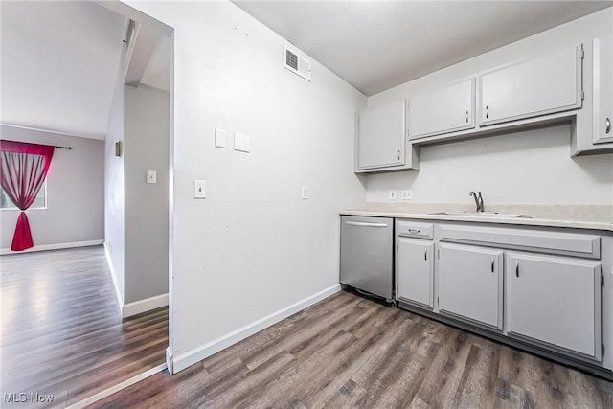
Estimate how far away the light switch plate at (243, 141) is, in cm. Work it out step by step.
Opposite edges: (242, 133), (242, 151)
Real span ≈ 13.3 cm
Span in the image = 151 - 133 = 18 px
Focal length ≈ 230 px
Depth = focal length * real span / span in the image = 230 * 13.3 / 18 = 169.9 cm
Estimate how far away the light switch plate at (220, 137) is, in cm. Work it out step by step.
Opposite edges: (220, 129), (220, 147)
Real span ≈ 12.8 cm
Span in the image = 147 - 129 = 18 px
Depth = focal length * real span / span in the image = 230 * 12.8 / 18 = 163.6 cm
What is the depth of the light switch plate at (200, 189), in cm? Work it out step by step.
Opposite edges: (200, 179), (200, 199)
Real span ≈ 12.3 cm
Span in the image = 199 - 179 = 20 px
Depth = focal length * real span / span in the image = 230 * 12.3 / 20 = 141.4 cm
